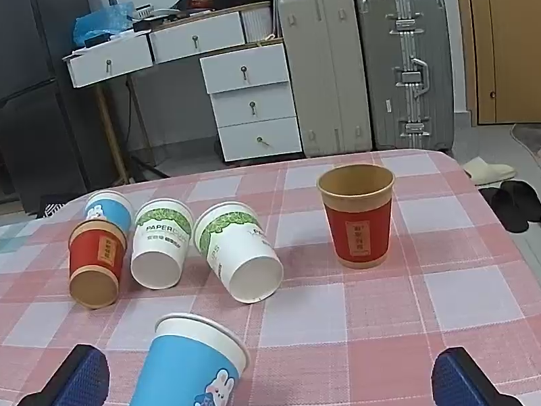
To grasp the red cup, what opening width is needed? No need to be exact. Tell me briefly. The red cup: about 60 mm.
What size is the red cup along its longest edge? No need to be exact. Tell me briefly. It's about 102 mm long.
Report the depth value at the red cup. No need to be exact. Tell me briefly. Somewhere near 360 mm.
